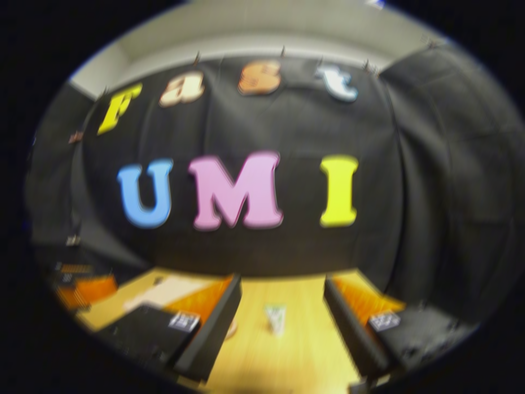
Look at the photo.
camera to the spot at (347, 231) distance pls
67.3 centimetres.
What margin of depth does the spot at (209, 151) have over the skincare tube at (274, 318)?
30.9 centimetres.
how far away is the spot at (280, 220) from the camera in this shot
66.7 centimetres.
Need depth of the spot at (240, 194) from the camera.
65.9 centimetres.
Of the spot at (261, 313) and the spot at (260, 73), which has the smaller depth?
The spot at (261, 313).
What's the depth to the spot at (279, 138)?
66.5 centimetres.
